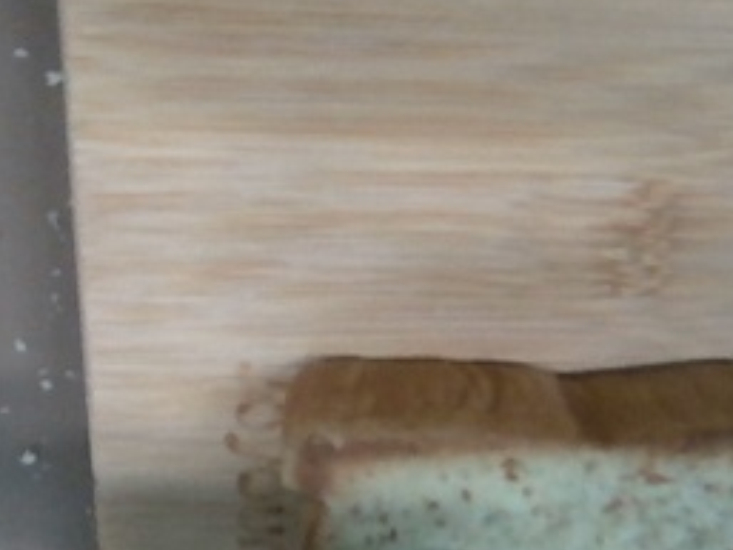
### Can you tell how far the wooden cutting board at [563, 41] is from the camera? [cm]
14.4 cm

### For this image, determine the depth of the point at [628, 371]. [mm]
169 mm

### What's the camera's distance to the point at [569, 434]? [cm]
15.8 cm

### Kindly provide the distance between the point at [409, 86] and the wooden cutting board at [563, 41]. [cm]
2.1 cm

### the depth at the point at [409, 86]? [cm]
14.5 cm

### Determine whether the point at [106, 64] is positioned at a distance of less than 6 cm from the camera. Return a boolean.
false

